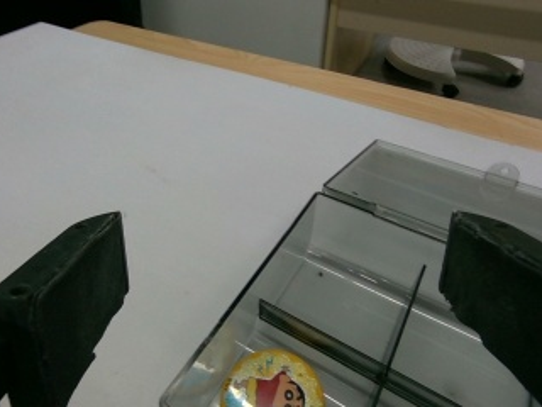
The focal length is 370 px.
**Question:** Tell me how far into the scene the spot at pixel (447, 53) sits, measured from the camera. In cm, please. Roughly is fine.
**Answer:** 168

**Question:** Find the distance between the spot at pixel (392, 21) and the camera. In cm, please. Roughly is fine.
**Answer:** 126

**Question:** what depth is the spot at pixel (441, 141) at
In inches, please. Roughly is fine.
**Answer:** 12

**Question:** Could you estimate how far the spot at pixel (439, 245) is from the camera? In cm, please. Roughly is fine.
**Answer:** 18

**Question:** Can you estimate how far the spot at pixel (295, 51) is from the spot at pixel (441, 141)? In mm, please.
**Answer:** 1218

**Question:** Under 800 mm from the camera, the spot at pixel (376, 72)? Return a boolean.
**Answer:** false

